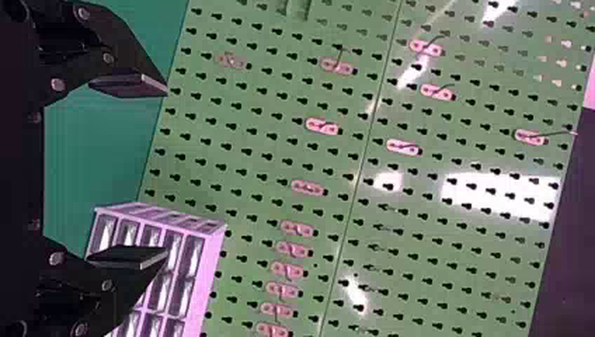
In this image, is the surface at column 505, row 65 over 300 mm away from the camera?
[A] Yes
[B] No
A
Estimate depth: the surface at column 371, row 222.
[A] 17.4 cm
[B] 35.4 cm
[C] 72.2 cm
C
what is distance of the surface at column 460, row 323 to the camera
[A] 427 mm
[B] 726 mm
B
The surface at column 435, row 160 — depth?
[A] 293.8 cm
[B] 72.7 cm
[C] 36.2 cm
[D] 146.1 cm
B
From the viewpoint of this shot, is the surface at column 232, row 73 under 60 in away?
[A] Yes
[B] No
A
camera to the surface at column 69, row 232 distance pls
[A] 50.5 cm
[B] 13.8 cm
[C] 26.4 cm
A
